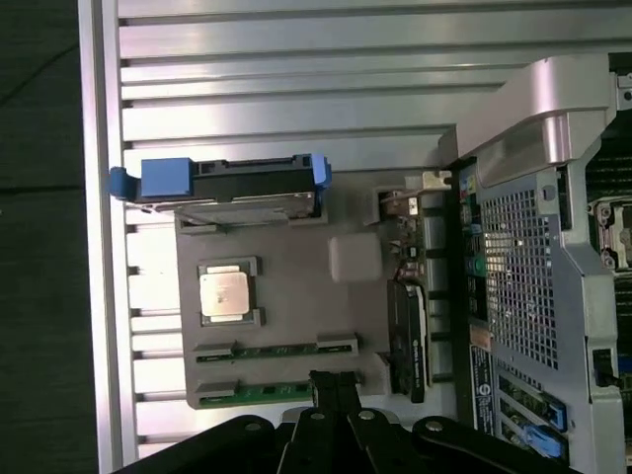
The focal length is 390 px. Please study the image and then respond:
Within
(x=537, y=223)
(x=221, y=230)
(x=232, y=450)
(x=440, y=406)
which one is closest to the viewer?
(x=232, y=450)

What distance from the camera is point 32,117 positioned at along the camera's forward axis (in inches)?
48.37

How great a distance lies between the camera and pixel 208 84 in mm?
374

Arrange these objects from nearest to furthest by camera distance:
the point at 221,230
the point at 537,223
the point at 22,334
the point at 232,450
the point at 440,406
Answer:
the point at 232,450 < the point at 537,223 < the point at 221,230 < the point at 440,406 < the point at 22,334

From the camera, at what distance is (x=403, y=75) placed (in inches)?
14.92

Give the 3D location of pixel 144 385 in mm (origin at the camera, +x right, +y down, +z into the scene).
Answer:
(-161, 136, 365)

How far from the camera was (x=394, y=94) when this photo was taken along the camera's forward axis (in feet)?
1.241

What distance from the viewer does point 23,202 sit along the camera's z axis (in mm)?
1214

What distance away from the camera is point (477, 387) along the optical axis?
1.160 ft

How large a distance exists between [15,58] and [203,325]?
1.409 metres

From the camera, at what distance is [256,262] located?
1.150 ft

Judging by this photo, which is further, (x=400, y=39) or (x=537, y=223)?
(x=400, y=39)

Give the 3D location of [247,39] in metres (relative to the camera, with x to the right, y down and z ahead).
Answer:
(-0.066, -0.197, 0.376)

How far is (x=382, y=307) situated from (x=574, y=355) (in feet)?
0.556

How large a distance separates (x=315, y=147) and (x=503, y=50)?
212 millimetres

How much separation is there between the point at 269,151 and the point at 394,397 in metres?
0.263

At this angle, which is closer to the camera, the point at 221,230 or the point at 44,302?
the point at 221,230

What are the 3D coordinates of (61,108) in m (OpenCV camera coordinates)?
(-0.810, -0.427, 1.229)

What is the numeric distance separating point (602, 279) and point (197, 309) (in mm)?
306

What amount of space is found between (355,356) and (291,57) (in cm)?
29.3

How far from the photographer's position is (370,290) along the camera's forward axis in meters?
0.362

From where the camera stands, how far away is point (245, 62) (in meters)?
0.376

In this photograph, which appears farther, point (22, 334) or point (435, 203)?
point (22, 334)
